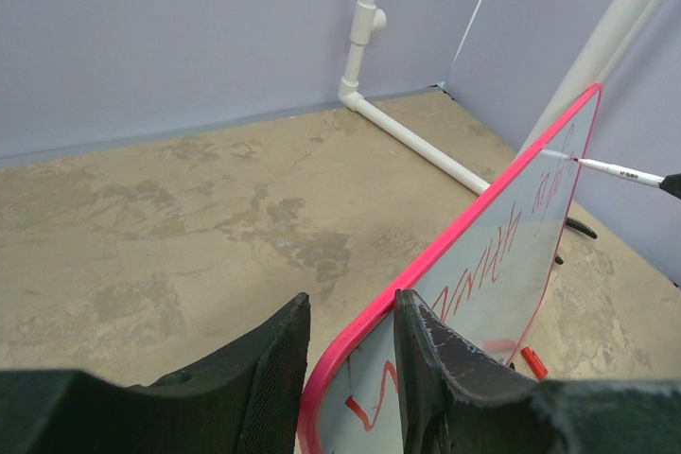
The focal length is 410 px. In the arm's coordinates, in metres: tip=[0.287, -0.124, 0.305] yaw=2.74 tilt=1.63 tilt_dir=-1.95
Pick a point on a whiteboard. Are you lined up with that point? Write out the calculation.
Whiteboard: pixel (478, 274)
Going straight down, the gripper lands: below the image
Offset right in the image ≈ 0.082 m
Offset up in the image ≈ 0.064 m
Image right, in the arm's axes = (cos(yaw), sin(yaw)) = (cos(2.74), sin(2.74)) = (-0.920, 0.391)
Image up, in the arm's axes = (-sin(yaw), cos(yaw)) = (-0.391, -0.920)
Move = offset right * image right + offset up * image up = 0.082 * (-0.920, 0.391) + 0.064 * (-0.391, -0.920) = (-0.100, -0.027) m
Target = tip + move = (0.287, -0.124) + (-0.100, -0.027) = (0.187, -0.151) m
Distance to move = sqrt((-0.100)^2 + (-0.027)^2) = 0.104 m
Lined up (within 0.02 m)? 0.104 >= 0.02, so no
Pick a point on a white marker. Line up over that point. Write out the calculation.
White marker: pixel (645, 177)
Going straight down, the gripper lands: below the image
Offset right in the image ≈ 0.267 m
Offset up in the image ≈ 0.203 m
Image right, in the arm's axes = (cos(yaw), sin(yaw)) = (cos(2.74), sin(2.74)) = (-0.920, 0.391)
Image up, in the arm's axes = (-sin(yaw), cos(yaw)) = (-0.391, -0.920)
Move = offset right * image right + offset up * image up = 0.267 * (-0.920, 0.391) + 0.203 * (-0.391, -0.920) = (-0.325, -0.082) m
Target = tip + move = (0.287, -0.124) + (-0.325, -0.082) = (-0.038, -0.206) m
Distance to move = sqrt((-0.325)^2 + (-0.082)^2) = 0.335 m
Lined up before the move (within 0.02 m)? 0.335 >= 0.02, so no
